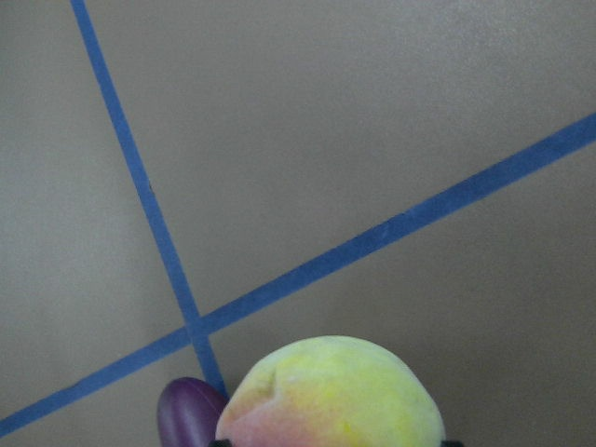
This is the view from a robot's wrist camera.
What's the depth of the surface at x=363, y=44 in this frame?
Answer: 204mm
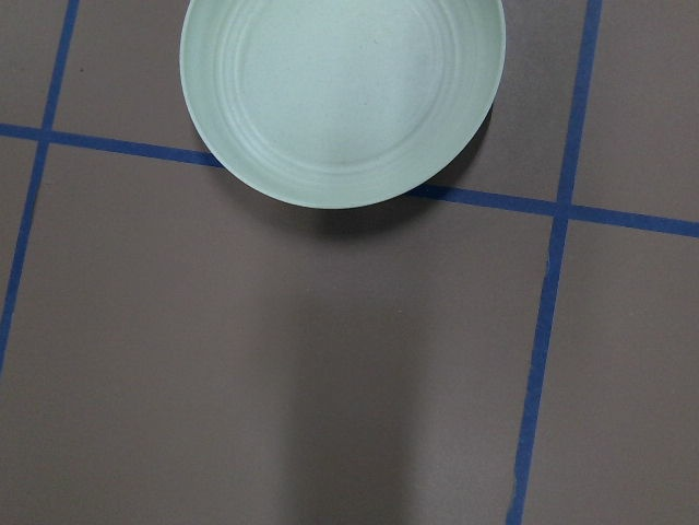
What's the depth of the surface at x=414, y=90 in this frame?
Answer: 367mm
